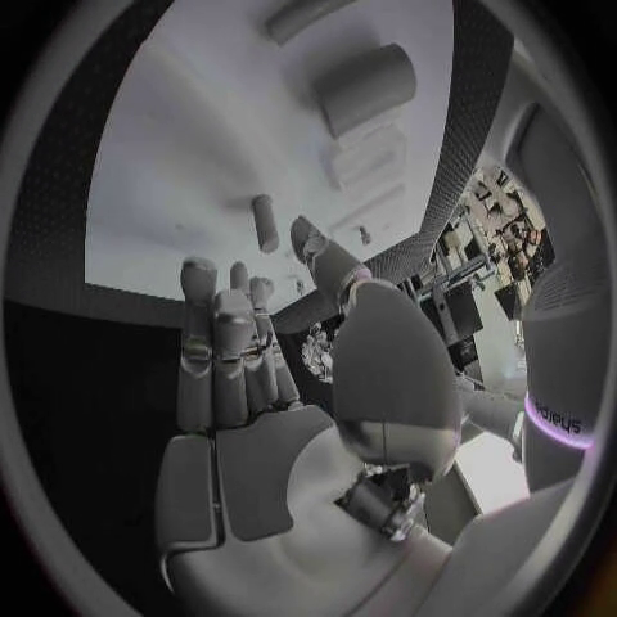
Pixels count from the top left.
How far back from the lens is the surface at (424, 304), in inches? about 44 inches
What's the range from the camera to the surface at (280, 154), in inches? about 4 inches
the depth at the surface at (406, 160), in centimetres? about 14 centimetres
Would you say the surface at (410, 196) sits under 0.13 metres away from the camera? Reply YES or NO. NO
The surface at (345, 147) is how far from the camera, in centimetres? about 12 centimetres
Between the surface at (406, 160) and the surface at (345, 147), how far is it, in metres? about 0.08 metres
